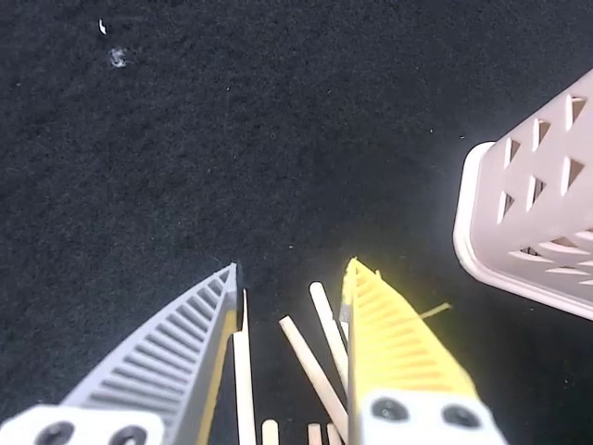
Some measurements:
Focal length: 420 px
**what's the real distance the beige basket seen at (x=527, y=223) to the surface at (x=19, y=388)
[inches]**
7

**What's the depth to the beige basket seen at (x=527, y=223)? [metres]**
0.15

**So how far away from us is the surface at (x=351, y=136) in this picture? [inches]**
8

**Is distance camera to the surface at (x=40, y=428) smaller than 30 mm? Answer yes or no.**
no

